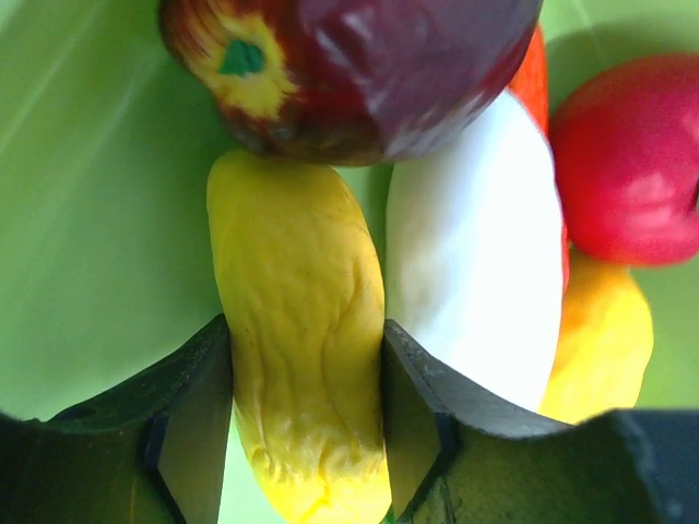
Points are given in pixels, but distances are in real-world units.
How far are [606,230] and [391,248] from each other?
9.1 centimetres

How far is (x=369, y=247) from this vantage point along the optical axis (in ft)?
0.413

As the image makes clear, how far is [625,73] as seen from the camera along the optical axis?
0.176 metres

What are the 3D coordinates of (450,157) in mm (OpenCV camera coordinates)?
(29, -31, 141)

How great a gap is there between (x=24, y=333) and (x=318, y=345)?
7.8cm

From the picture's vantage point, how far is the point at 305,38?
8.3cm

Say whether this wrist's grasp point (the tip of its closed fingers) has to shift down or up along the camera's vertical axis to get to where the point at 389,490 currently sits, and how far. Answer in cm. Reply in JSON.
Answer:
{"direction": "down", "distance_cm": 4.4}

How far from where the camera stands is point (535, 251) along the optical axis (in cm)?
14.7

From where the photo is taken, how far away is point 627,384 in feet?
0.667

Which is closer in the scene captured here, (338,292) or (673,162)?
(338,292)

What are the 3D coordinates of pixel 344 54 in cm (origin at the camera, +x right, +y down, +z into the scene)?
(-0.1, -3.7, 8.5)

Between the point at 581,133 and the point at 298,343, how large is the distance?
132 mm

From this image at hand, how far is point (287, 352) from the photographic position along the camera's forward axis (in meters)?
0.119

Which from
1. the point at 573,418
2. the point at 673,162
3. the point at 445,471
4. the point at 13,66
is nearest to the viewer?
the point at 445,471

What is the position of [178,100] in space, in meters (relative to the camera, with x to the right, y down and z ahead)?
(-0.048, -0.045, 0.127)

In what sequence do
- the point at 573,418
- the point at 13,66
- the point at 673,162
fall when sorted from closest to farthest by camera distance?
the point at 13,66 < the point at 673,162 < the point at 573,418

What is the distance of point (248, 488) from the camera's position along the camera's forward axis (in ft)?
0.557

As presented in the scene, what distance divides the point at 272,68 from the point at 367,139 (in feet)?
0.080

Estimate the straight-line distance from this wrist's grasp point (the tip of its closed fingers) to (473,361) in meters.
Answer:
0.053

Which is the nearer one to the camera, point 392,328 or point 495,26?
point 495,26

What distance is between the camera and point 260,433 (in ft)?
0.404

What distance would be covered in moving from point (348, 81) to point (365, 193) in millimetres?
77

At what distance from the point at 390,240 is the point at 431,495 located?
0.084 meters

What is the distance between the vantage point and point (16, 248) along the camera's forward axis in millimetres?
113

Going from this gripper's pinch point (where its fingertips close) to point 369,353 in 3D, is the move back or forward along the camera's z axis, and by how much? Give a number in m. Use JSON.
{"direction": "back", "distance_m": 0.025}

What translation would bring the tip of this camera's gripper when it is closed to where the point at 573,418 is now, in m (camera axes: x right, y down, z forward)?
(0.103, 0.042, 0.045)

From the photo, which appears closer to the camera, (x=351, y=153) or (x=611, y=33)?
(x=351, y=153)
